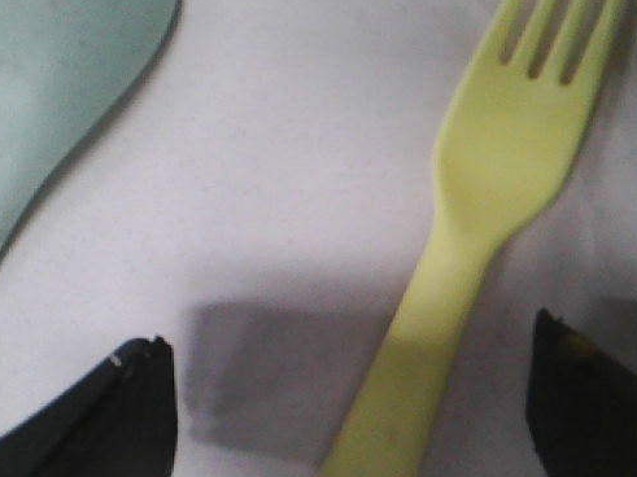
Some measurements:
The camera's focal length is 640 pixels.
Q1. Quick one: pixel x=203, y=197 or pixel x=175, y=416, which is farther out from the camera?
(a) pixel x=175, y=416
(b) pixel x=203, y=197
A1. (b)

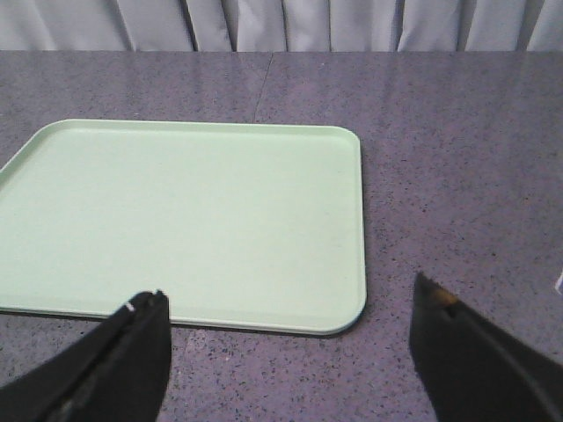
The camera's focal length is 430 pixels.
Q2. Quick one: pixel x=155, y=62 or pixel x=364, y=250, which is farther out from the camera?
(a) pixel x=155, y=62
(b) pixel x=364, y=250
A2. (a)

